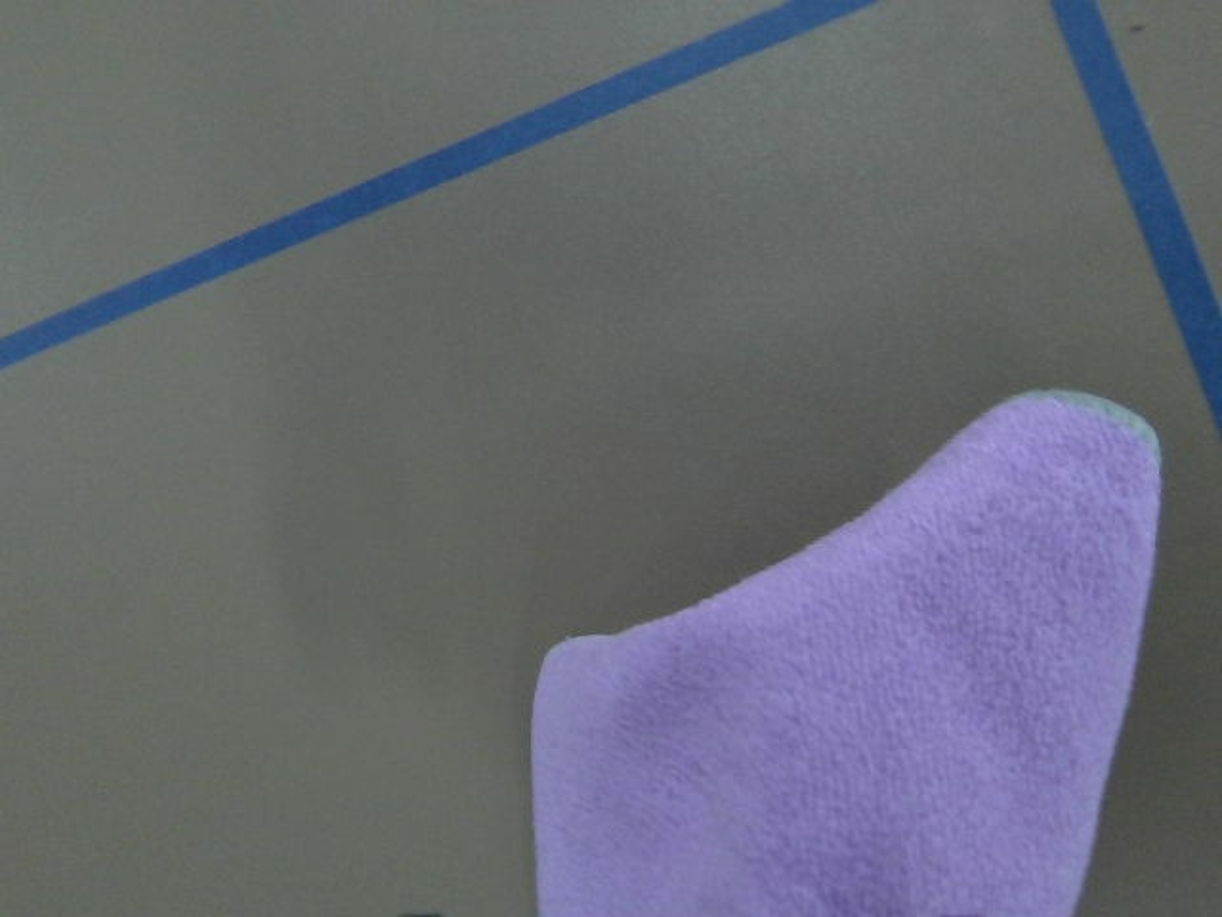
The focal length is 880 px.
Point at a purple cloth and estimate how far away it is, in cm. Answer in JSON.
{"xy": [871, 730], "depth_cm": 15.7}
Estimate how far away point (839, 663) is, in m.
0.163
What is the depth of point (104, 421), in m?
0.285
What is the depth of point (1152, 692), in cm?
20.9
